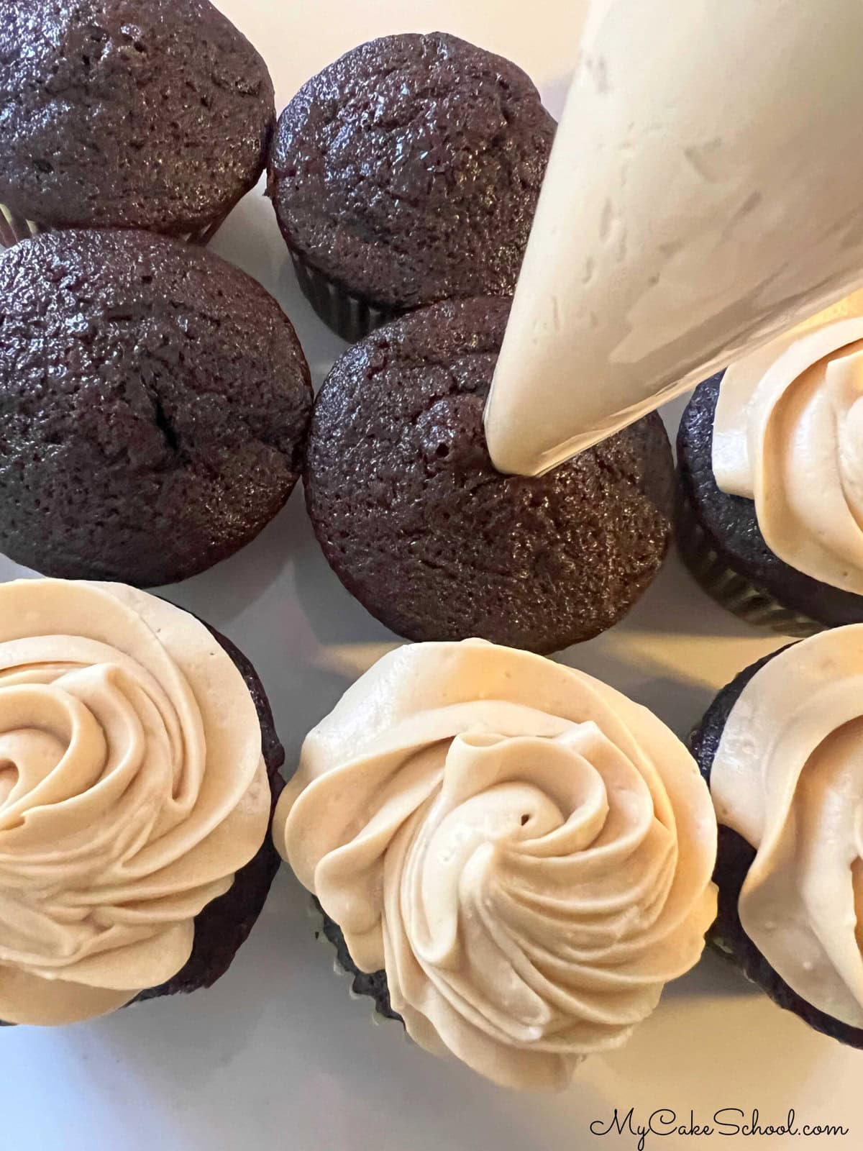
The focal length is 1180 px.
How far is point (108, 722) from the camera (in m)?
0.182
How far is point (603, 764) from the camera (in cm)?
18.3
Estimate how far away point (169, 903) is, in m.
0.182
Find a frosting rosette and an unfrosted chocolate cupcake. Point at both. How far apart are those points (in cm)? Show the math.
Frosting rosette: at (505, 854), depth: about 17.2 cm
Unfrosted chocolate cupcake: at (464, 509), depth: about 20.4 cm
Offset in the image plane: about 5.3 cm
Depth offset = 20.4 - 17.2 = 3.2 cm
Straight-line distance = sqrt(offset in the image plane^2 + depth offset^2) = sqrt(5.3^2 + 3.2^2) = 6.2 cm
